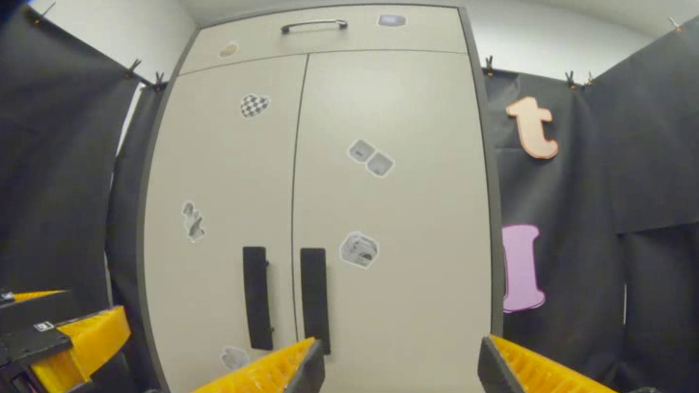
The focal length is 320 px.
[request] Figure out the depth difference between the surface at (156,161) and the closer surface at (418,264)
I need it in millimetres. Roughly is fine. Don't use digits.
[reply] Seventy-one millimetres.
[request] How do the surface at (355,202) and the surface at (606,116) compare, which is closer to the camera?
[reply] The surface at (355,202).
[request] What depth does the camera see the tall beige shoe cabinet @ (395,188) at (millimetres)? Roughly is fine. Don't use digits.
[reply] Three hundred eighty-five millimetres.
[request] Looking at this photo, what's the depth of the surface at (486,103) (millimetres)? Roughly is fine. Don't use digits.
[reply] Four hundred millimetres.
[request] Straight-line distance, the tall beige shoe cabinet @ (395,188) to the surface at (606,116) (millimetres)? Roughly is fine. Don't use digits.
[reply] One thousand one hundred forty-two millimetres.
